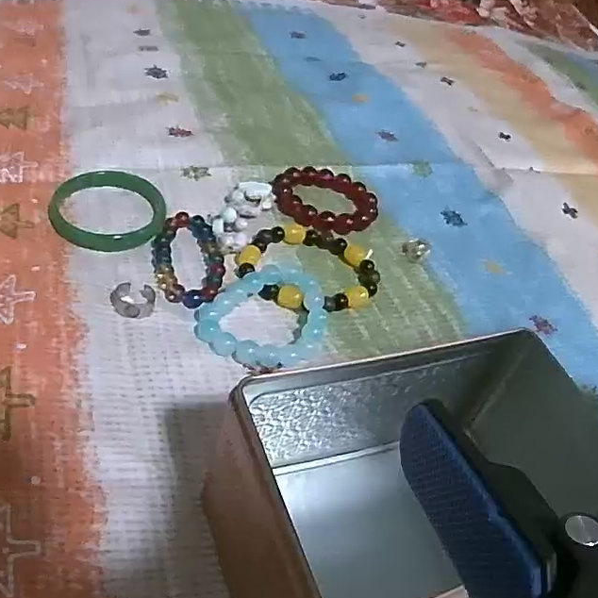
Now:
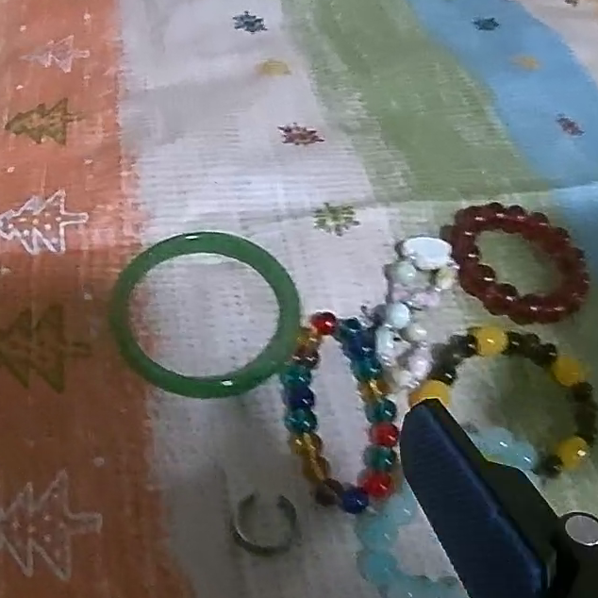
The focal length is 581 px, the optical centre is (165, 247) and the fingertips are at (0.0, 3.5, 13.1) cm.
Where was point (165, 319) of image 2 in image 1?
[82, 212]
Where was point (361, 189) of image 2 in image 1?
[216, 159]
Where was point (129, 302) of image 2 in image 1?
[60, 204]
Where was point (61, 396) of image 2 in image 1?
[15, 241]
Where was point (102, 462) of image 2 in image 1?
[37, 269]
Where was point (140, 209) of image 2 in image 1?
[70, 163]
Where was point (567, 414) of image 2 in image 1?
[353, 277]
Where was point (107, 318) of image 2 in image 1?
[46, 212]
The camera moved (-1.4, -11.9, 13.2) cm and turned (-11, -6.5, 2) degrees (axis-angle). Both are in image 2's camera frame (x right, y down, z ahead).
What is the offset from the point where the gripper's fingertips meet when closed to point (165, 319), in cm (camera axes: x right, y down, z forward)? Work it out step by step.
Match in image 1: (82, 212)
Lens distortion: small
Corrected for the turn = (82, 212) rotated by (11, 6.5, -2) degrees = (144, 100)
Shift in y = 100 - 319 = -219 px
Pixels from centre = 100 - 247 = -147 px
Depth = (focal length * move down - pixels from centre * move ahead) / shift = (581 * (-11.9) - (-147) * 13.2) / (-219) = (-6913.9 - (-1940.4)) / (-219) = -4973.5 / (-219) = 22.7 cm
Right of the camera = (x - centre x) * depth / focal length = (165 - 165) * 22.7 / 581 = 0.0 cm
Down from the camera = (y - centre y) * depth / focal length = (319 - 247) * 22.7 / 581 = 2.8 cm
From the fingertips = (right, down, depth) - fingertips = (0.0, 2.8, 22.7) - (0.0, 3.5, 13.1) = (0.0, -0.7, 9.6) cm
If I closed now, would that point be between the fingertips? no
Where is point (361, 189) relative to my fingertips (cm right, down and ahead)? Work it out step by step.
Match in image 1: (216, 159)
Lens distortion: small
Corrected for the turn = (216, 159) rotated by (11, 6.5, -2) degrees = (283, 34)
Shift in y = 34 - 189 = -155 px
Pixels from centre = 34 - 247 = -213 px
Depth = (focal length * move down - pixels from centre * move ahead) / shift = (581 * (-11.9) - (-213) * 13.2) / (-155) = (-6913.9 - (-2811.6)) / (-155) = -4102.3 / (-155) = 26.5 cm
Right of the camera ~ 9.4 cm
Down from the camera ~ -2.8 cm
From the fingertips = (right, down, depth) - fingertips = (9.4, -2.8, 26.5) - (0.0, 3.5, 13.1) = (9.4, -6.3, 13.4) cm
If I closed now, would that point be between the fingertips? no
